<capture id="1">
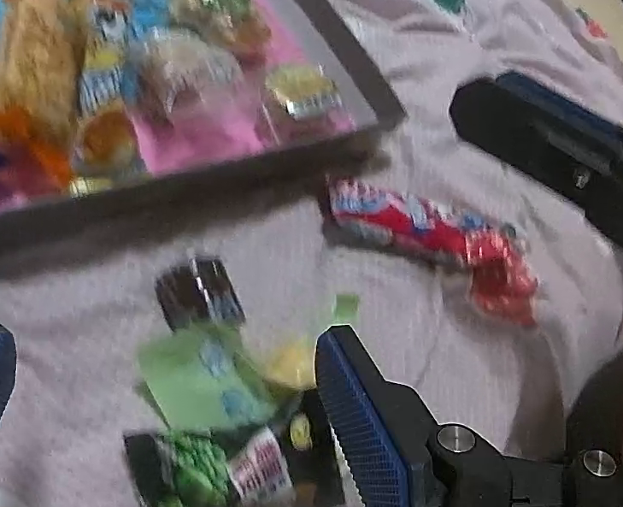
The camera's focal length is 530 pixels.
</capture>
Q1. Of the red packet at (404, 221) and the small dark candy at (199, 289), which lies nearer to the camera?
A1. small dark candy

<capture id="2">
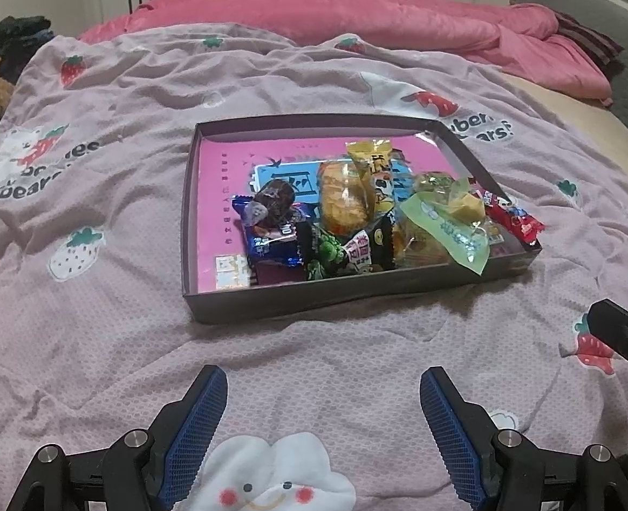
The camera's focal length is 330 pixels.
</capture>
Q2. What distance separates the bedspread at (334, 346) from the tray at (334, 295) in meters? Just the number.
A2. 0.035

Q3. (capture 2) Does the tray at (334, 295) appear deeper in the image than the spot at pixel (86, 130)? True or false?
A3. false

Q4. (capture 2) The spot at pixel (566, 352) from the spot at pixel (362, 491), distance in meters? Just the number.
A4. 0.205

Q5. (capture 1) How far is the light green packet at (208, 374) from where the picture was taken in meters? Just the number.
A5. 0.185

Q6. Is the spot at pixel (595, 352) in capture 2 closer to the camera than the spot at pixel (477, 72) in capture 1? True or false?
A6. true

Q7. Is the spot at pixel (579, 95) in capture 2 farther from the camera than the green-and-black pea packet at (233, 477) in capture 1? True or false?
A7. true

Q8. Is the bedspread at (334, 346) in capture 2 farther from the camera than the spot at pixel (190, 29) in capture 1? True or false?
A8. false

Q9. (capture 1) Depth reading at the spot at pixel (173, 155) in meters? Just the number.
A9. 0.230

